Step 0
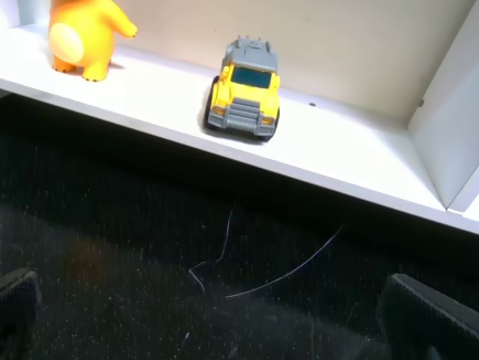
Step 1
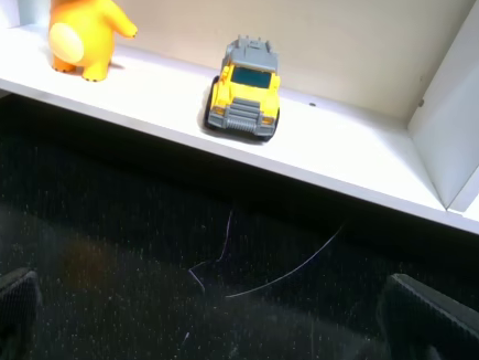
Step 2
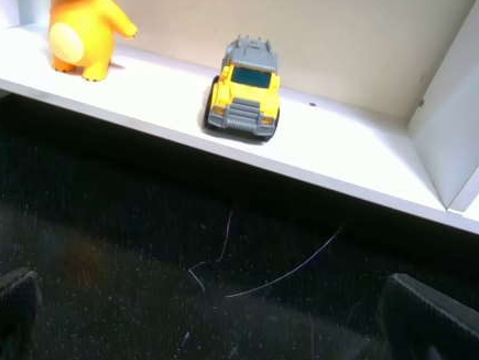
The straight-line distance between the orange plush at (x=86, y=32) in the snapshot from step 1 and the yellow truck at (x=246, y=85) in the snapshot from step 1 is 17 centimeters.
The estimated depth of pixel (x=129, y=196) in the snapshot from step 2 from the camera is 36 centimeters.
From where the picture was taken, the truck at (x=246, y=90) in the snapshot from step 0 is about 30 centimeters away.
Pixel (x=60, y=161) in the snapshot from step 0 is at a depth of 38 centimeters.
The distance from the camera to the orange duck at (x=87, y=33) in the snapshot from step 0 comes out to 33 centimeters.
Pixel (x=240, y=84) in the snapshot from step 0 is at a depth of 30 centimeters.
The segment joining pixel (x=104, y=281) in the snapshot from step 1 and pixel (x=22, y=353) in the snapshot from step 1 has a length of 19 centimeters.
